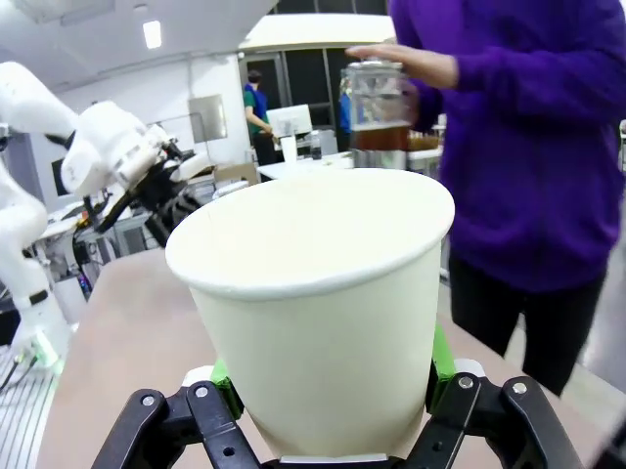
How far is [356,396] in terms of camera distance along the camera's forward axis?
8.1cm

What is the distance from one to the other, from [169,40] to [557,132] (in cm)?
531.9

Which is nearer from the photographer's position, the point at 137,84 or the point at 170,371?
the point at 170,371

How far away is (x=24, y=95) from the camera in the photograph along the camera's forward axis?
49.9 cm

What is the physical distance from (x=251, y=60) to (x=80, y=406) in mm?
6585

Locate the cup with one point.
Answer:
(313,283)

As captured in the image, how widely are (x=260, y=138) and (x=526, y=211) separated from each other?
426.4cm

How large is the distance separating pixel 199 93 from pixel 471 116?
6.181 m

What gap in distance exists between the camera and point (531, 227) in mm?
456

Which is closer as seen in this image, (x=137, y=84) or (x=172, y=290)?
(x=172, y=290)

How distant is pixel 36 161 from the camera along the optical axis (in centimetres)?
455.9

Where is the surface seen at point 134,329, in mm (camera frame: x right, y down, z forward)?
(-320, 157, 569)

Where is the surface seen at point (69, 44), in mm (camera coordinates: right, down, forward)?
(-2774, -2251, 2904)

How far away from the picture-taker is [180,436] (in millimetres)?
90

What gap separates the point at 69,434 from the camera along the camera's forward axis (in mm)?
332

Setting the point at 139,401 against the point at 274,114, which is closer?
the point at 139,401

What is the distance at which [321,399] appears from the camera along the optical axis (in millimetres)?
80

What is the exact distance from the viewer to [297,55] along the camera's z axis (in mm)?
6132
